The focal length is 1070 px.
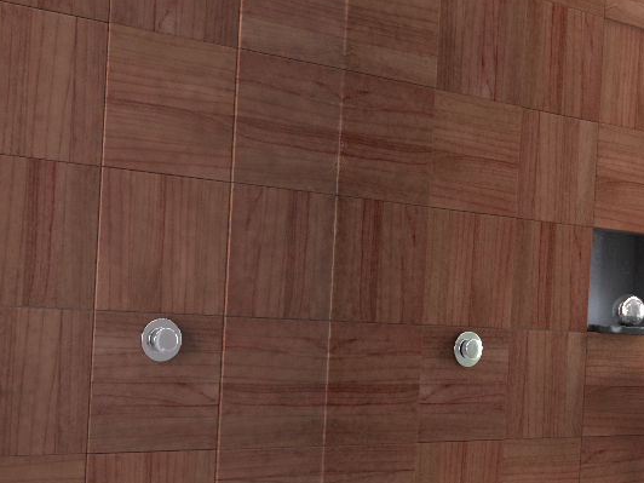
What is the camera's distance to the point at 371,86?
2637 millimetres

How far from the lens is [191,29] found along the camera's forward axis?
254 cm

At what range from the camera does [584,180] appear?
6.56 ft

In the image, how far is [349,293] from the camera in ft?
8.69

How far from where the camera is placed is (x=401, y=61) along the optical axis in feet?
8.32

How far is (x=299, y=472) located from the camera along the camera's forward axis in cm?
265

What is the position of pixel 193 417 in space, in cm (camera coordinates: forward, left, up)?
(251, 30, -41)

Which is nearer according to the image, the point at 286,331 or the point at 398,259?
the point at 398,259

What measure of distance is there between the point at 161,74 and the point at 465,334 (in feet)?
2.99

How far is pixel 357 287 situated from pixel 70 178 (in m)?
0.72

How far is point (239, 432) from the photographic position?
8.41 ft

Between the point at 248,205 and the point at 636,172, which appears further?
the point at 248,205

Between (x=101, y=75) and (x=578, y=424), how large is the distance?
128cm

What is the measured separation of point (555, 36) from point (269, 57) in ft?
2.59

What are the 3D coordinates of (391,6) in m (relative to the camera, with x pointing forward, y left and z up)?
(2.59, -0.17, 0.56)

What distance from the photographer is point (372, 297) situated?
2.56 metres

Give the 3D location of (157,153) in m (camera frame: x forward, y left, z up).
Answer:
(2.48, 0.37, 0.20)

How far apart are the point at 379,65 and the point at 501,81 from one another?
18.2 inches

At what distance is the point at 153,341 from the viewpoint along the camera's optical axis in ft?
8.00

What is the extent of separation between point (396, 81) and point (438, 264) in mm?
474

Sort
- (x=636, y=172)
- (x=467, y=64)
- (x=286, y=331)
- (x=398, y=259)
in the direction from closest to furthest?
(x=636, y=172), (x=467, y=64), (x=398, y=259), (x=286, y=331)

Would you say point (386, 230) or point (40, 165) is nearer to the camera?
point (40, 165)

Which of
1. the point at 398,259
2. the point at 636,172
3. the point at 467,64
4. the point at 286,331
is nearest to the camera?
the point at 636,172
